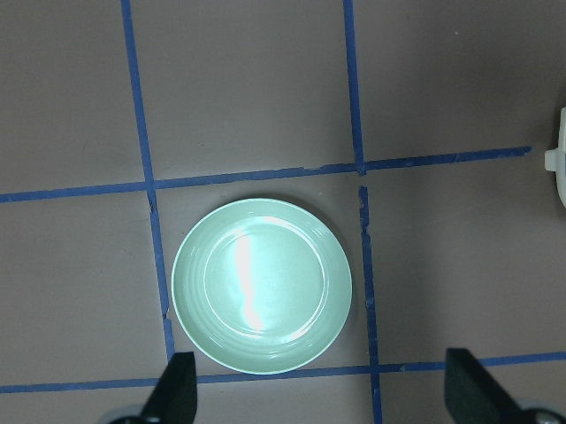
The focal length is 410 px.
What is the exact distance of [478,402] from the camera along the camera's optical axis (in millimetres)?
122

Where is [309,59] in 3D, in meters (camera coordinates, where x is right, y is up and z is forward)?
(0.025, 0.168, 0.452)

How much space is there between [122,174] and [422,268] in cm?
36.5

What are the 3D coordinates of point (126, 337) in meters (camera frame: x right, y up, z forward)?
(-0.196, -0.155, 0.501)

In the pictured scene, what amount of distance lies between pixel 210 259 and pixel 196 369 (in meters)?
0.142

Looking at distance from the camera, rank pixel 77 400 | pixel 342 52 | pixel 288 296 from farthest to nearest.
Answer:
pixel 77 400 > pixel 288 296 > pixel 342 52

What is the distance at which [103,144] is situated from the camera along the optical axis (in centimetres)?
47.4

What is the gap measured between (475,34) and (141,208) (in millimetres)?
420

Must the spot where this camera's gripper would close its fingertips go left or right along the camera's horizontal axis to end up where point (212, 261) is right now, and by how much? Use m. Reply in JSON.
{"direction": "left", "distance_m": 0.099}

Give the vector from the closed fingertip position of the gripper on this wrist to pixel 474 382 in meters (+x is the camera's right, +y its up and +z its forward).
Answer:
(0.045, 0.006, -0.036)

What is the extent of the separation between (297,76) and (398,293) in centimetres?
27.5

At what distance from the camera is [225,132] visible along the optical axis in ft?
1.528

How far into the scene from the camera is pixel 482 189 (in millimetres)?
459

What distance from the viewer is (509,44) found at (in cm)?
44.0

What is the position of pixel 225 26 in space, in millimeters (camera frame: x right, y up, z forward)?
(-67, 204, 452)

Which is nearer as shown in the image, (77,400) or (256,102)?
(256,102)

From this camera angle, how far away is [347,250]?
47.5 cm

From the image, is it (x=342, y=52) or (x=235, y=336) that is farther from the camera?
(x=235, y=336)

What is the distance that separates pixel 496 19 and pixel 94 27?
0.442 metres

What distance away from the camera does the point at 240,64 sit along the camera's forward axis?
1.495 ft

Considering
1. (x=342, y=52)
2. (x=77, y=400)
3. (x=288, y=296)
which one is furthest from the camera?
(x=77, y=400)

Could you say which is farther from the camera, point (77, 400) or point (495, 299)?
point (77, 400)

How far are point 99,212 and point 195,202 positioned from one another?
0.115m

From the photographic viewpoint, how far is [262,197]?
472mm

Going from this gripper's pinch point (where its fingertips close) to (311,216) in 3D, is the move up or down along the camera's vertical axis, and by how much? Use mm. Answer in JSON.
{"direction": "up", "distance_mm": 52}

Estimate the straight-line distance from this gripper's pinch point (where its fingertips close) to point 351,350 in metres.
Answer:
0.352

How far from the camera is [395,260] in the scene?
47.4 cm
